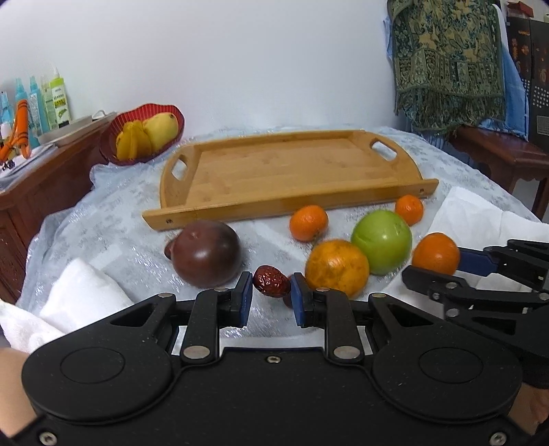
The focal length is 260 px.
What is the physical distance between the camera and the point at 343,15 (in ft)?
2.007

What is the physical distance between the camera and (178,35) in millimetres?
590

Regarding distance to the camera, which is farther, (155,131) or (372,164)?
(155,131)

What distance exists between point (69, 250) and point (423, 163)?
0.612 m

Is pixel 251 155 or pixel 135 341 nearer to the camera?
pixel 135 341

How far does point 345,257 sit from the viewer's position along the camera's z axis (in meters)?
0.189

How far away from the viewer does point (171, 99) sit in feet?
2.287

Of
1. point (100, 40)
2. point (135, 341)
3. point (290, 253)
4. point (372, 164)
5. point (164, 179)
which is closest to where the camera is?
point (135, 341)

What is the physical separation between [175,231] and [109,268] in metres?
0.092

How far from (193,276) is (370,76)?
33.34 inches

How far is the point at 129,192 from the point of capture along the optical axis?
0.386 m

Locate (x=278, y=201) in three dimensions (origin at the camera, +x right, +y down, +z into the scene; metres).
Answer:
(0.006, -0.016, 0.283)

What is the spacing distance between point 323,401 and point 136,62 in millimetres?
879

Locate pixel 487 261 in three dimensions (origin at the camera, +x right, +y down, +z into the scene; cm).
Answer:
(15.9, 3.4, 13.8)

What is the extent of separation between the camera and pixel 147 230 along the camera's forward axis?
0.963 ft

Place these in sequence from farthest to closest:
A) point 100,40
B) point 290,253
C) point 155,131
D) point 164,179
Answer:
point 100,40 → point 155,131 → point 164,179 → point 290,253

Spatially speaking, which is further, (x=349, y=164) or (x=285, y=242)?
(x=349, y=164)

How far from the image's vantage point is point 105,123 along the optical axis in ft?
1.904

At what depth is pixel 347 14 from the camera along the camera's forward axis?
2.002 ft

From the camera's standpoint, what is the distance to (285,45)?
65.7cm

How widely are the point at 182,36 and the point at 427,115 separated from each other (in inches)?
31.27

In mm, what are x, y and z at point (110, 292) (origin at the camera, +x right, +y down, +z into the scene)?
(-139, 66, 181)

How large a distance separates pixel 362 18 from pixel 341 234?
79.0 centimetres
